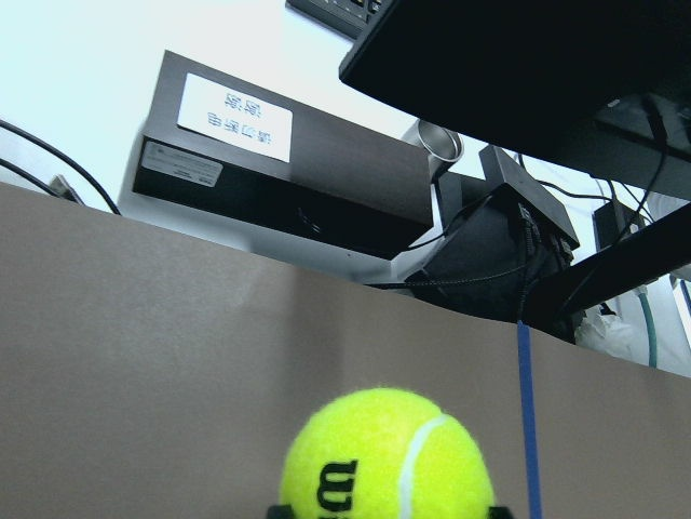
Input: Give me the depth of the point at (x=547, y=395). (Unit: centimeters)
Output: 34.0 cm
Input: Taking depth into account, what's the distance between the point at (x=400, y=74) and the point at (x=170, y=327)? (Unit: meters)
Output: 0.204 m
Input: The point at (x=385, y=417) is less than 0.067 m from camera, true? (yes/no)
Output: No
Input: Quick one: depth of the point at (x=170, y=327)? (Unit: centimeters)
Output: 24.4 cm
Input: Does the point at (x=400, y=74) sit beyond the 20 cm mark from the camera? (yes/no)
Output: Yes
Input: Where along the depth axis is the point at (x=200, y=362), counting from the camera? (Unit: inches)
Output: 9.6 in
